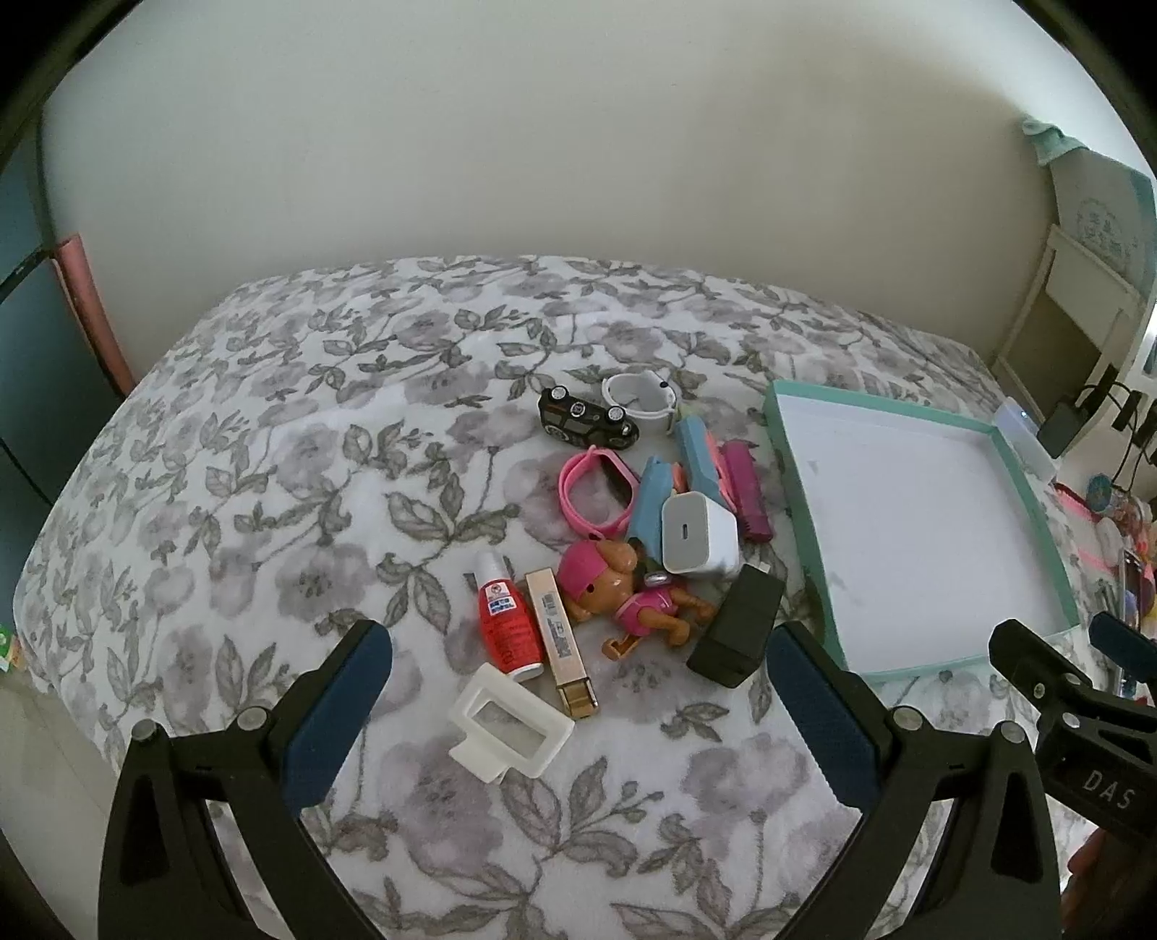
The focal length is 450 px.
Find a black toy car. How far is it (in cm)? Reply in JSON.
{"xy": [588, 421], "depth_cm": 29.3}
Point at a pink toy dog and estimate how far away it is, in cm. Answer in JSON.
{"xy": [622, 594], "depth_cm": 21.8}
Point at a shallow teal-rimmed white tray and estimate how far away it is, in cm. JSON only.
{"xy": [800, 507], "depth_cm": 25.5}
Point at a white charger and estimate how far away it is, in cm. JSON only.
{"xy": [700, 533], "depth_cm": 21.7}
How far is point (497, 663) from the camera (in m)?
0.21
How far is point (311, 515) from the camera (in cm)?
27.5
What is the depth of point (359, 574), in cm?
24.9
